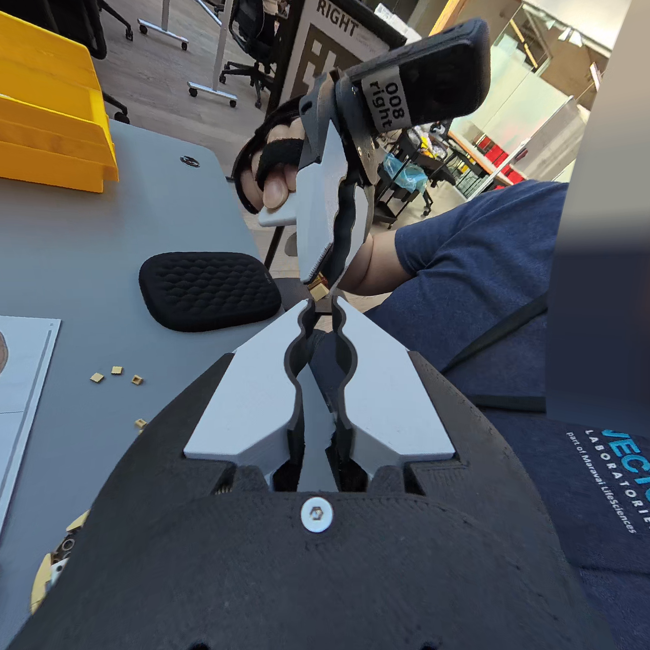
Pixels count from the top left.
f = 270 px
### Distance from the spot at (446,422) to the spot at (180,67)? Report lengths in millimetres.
3550 mm

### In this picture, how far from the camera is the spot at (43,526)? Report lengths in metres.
0.202 m

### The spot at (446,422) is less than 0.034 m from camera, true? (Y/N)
N

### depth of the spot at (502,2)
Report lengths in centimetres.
442.7 cm

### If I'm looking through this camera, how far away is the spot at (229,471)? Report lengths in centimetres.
6.2 cm

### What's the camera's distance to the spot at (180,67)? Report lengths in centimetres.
242.3 cm

